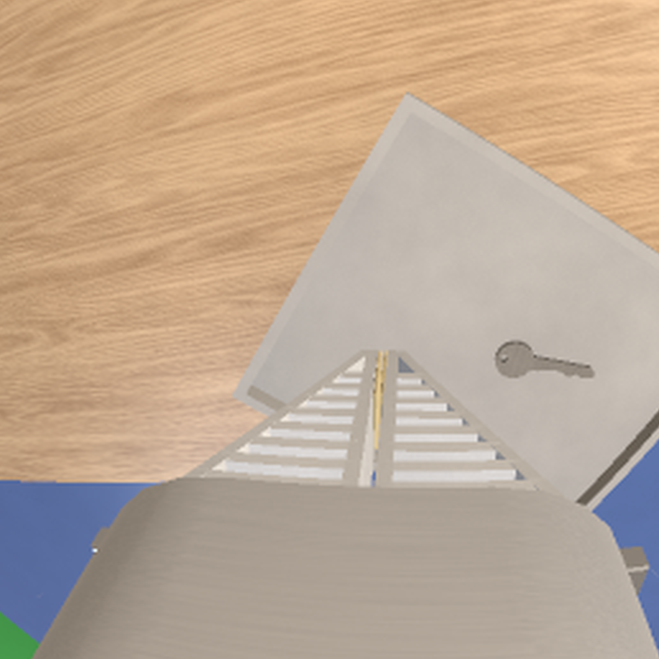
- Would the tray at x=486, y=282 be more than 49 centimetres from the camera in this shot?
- nope
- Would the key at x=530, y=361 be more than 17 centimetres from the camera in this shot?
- yep
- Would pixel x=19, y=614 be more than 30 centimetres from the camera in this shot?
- yep
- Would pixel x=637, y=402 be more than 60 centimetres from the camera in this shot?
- nope
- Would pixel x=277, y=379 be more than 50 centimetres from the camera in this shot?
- nope
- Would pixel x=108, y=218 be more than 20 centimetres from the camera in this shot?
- yep
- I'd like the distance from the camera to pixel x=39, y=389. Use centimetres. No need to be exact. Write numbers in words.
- thirty-four centimetres
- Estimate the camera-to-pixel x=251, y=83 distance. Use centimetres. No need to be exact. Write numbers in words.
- twenty-four centimetres
